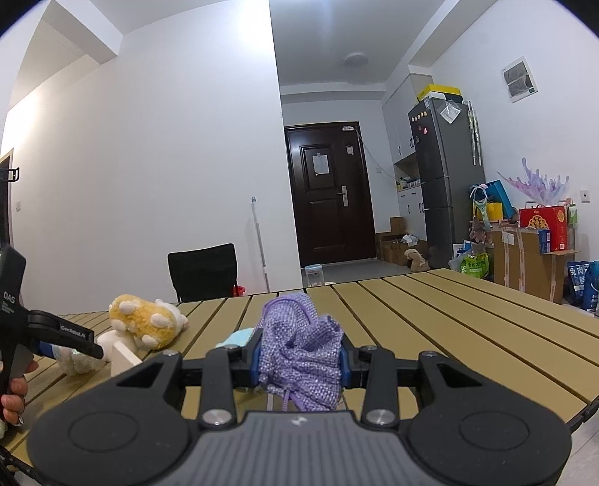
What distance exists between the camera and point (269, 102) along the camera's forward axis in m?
1.63

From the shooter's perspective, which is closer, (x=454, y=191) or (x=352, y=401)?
(x=352, y=401)

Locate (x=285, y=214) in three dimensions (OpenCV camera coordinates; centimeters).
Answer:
(-9.7, -35.6, 176.0)

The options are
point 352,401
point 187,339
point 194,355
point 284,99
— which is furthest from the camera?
point 284,99

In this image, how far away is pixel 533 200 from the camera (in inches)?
63.47

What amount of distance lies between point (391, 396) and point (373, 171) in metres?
4.35

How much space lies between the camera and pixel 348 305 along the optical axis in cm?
46.6

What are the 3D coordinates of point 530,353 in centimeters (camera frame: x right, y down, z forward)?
(22.8, 8.2, 19.6)

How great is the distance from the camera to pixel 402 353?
26.8cm

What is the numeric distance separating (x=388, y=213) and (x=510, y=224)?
2.36m

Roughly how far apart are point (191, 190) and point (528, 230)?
2.17 m

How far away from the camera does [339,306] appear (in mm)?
463

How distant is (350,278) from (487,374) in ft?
9.59

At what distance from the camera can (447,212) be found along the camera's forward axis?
2.33 m

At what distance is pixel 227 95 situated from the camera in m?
1.61

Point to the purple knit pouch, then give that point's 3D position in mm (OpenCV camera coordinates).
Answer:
[299, 354], at (0, 35, 112)

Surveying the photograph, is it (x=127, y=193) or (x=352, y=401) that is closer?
(x=352, y=401)

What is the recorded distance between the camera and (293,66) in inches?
117.99
